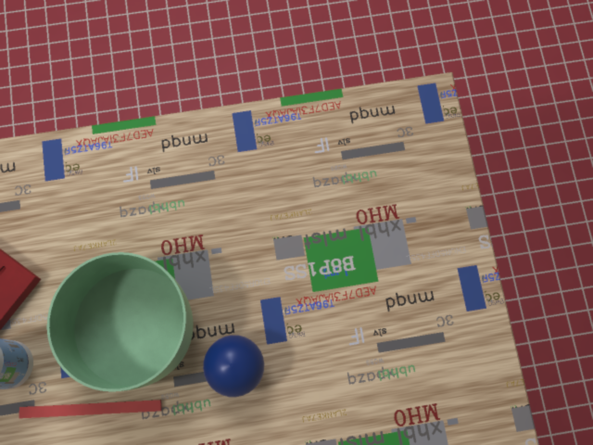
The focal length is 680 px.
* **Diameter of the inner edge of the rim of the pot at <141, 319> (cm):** 13.8
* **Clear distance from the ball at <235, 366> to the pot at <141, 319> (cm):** 2.3
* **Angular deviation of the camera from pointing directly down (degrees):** 13
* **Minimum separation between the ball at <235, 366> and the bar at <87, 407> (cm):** 6.2
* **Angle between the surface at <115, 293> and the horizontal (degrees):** 0
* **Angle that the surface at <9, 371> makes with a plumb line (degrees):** 0
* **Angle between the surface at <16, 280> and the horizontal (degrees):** 0
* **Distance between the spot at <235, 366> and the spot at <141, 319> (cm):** 13.9
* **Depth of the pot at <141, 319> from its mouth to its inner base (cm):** 7.5
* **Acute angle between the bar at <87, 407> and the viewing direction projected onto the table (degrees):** 85
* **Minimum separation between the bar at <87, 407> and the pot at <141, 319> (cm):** 1.5
